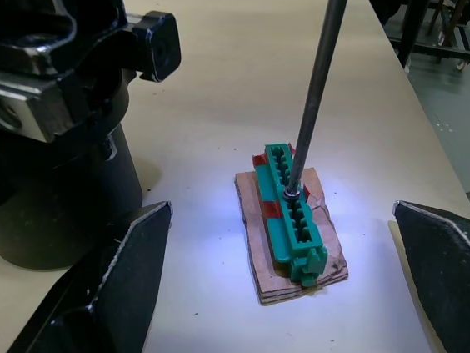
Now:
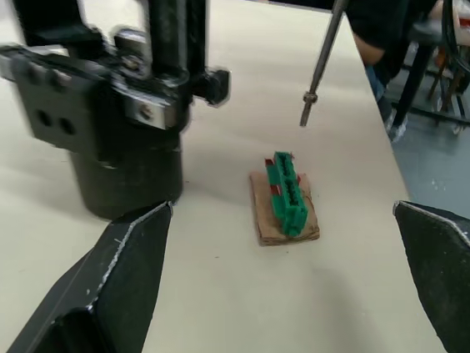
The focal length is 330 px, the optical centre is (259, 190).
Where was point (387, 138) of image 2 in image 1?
[415, 96]
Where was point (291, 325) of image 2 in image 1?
out of view
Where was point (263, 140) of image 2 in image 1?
[251, 118]
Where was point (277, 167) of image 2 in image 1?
[272, 169]
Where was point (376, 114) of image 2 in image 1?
[396, 63]
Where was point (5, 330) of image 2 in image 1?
out of view
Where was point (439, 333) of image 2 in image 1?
on the gripper
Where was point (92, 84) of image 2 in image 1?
out of view
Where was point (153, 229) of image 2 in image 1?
on the gripper
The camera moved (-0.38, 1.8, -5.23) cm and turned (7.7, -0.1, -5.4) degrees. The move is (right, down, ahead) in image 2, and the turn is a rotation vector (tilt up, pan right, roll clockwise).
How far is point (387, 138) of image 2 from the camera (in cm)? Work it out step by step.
In image 1: (415, 96)
Lens distortion: small
Corrected for the turn = (415, 96) rotated by (-7.7, 0.1, 5.4) degrees = (418, 157)
Shift in x = 418 − 387 = 31 px
Pixels from centre = 418 − 259 = 159 px
Depth = (focal length × move right − pixels from centre × move ahead) ÷ shift = (330 × (-0.38) − 159 × (-5.23)) ÷ 31 = (-125.4 − (-831.57)) ÷ 31 = 706.17 ÷ 31 = 22.8 cm
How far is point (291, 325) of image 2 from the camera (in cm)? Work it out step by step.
In image 1: out of view, so can't triangulate
Estimated depth ≈ 10.8 cm
